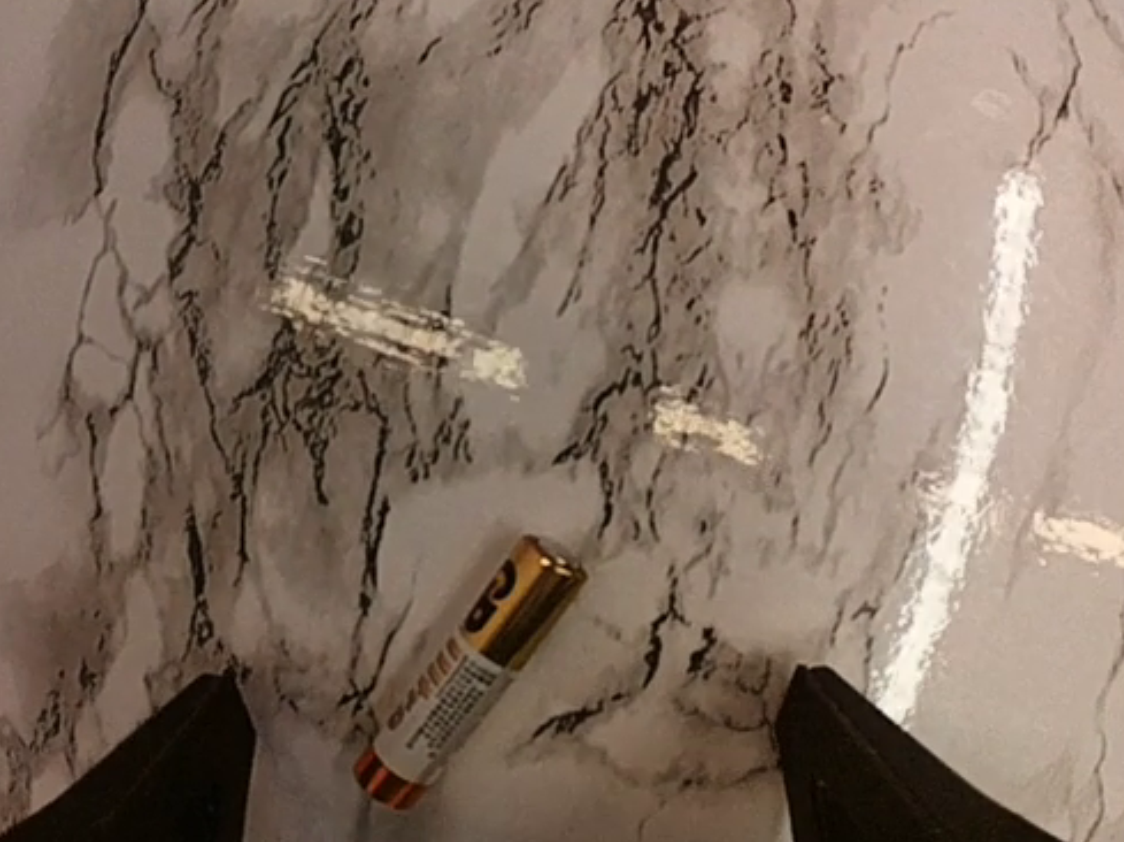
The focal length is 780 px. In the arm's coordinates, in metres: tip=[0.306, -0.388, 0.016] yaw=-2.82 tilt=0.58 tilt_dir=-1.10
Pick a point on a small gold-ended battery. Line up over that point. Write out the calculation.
Small gold-ended battery: at (474, 663)
Going straight down, the gripper lands at: (519, 705)
Offset right in the image: about -0.004 m
Offset up in the image: about 0.009 m
Image right, in the arm's axes = (cos(yaw), sin(yaw)) = (cos(-2.82), sin(-2.82)) = (-0.949, -0.316)
Image up, in the arm's axes = (-sin(yaw), cos(yaw)) = (0.316, -0.949)
Move = offset right * image right + offset up * image up = -0.004 * (-0.949, -0.316) + 0.009 * (0.316, -0.949) = (0.007, -0.007) m
Target = tip + move = (0.306, -0.388) + (0.007, -0.007) = (0.313, -0.395) m
Distance to move = sqrt(0.007^2 + (-0.007)^2) = 0.010 m
Lined up to begin with (within 0.02 m)? 0.010 < 0.02, so yes
